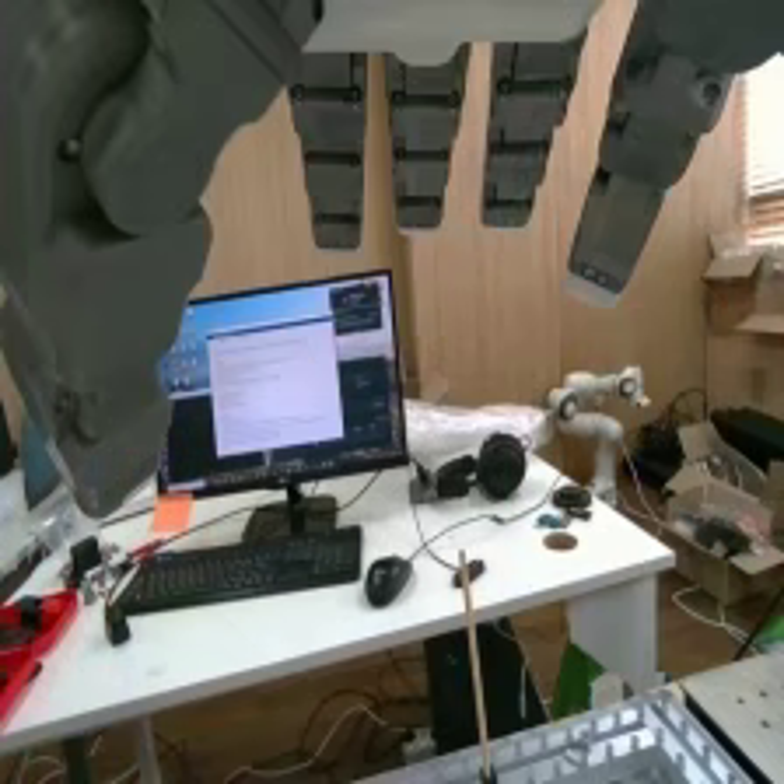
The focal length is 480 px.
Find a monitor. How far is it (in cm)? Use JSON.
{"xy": [288, 386], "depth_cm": 103.9}
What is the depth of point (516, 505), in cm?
102.5
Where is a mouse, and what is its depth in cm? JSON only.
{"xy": [386, 582], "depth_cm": 78.1}
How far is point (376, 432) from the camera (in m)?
1.04
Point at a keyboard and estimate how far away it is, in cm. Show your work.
Position in the image: (166, 582)
Edges: (126, 588), (358, 553)
Apparent size = √((358 − 126)² + (588 − 553)²) = 235 px
Physical size ≈ 43.3 cm
Distance = focal length × physical size / apparent size = 480 × 43.3 / 235 = 88.4 cm
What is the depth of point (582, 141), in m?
2.75
